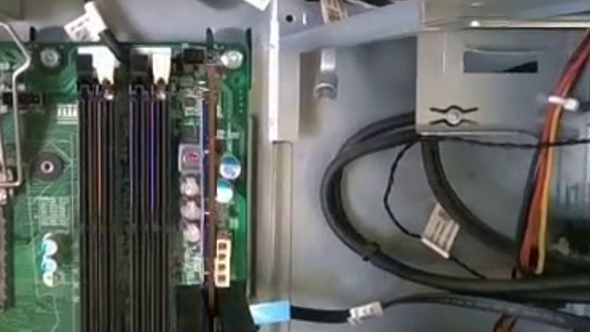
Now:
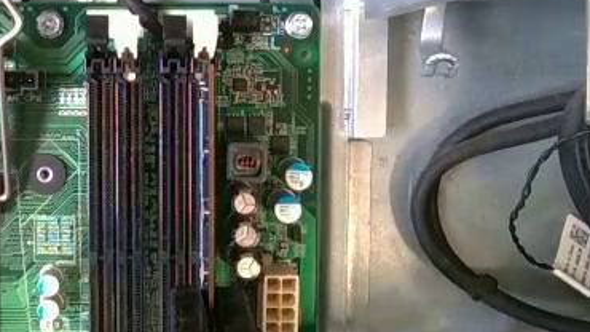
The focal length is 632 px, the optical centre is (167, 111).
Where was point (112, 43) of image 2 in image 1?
[95, 72]
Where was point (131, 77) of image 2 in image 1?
[109, 97]
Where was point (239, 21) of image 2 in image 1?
[188, 56]
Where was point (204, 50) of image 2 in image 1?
[161, 79]
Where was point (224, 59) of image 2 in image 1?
[177, 83]
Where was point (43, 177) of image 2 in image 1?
[46, 169]
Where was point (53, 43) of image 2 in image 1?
[53, 71]
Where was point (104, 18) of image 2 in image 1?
[89, 55]
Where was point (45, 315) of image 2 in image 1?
[47, 270]
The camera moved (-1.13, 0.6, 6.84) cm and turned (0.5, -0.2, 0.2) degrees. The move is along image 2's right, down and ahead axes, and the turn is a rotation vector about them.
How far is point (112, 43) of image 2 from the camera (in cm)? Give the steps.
Same point in image 1: (95, 72)
Lens distortion: small
Without the rotation = (95, 72) rotated by (-0.5, 0.2, -0.2) degrees = (97, 78)
Disparity in y = 78 - 43 = 35 px
Pixels from centre = 78 - 111 = -33 px
Depth = (focal length × move down - pixels from centre × move ahead) / disparity = (632 × 0.6 - (-33) × 6.84) / 35 = (379.2 - (-225.72)) / 35 = 604.92 / 35 = 17.3 cm
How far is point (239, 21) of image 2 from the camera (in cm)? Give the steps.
Same point in image 1: (188, 56)
Lens distortion: small
Without the rotation = (188, 56) rotated by (-0.5, 0.2, -0.2) degrees = (190, 61)
Disparity in x = 190 - 239 = -49 px
Pixels from centre = 190 - 167 = 23 px
Depth = (focal length × move right - pixels from centre × move ahead) / disparity = (632 × (-1.13) - 23 × 6.84) / (-49) = (-714.16 - 157.32) / (-49) = -871.48 / (-49) = 17.8 cm
